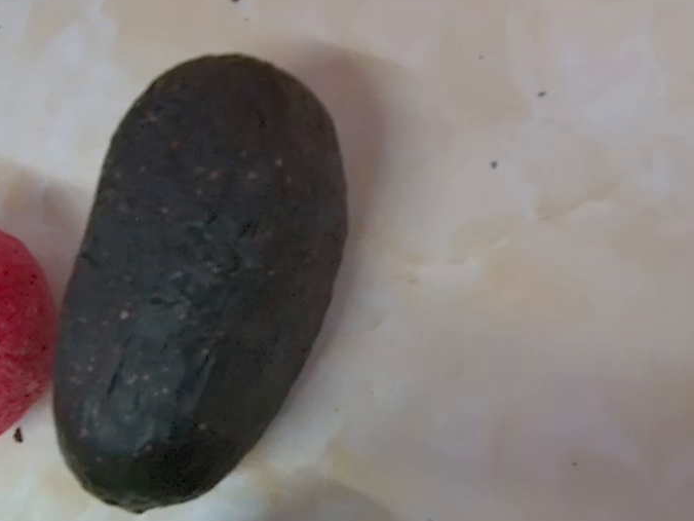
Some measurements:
Query: Would the avocado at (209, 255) have to move leftward in the picture to reach its centre?
Result: No.
Query: Were the photo reflected across its horizontal midline, where would the avocado end up, left or right?
Result: Left.
